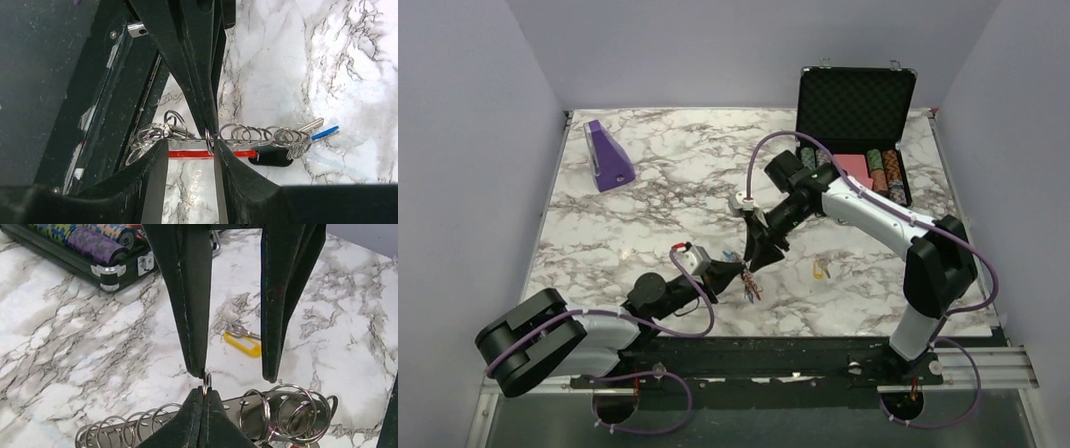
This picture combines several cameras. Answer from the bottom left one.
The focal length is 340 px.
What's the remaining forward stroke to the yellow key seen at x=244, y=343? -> 172 mm
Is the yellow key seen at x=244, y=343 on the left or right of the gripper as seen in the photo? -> Right
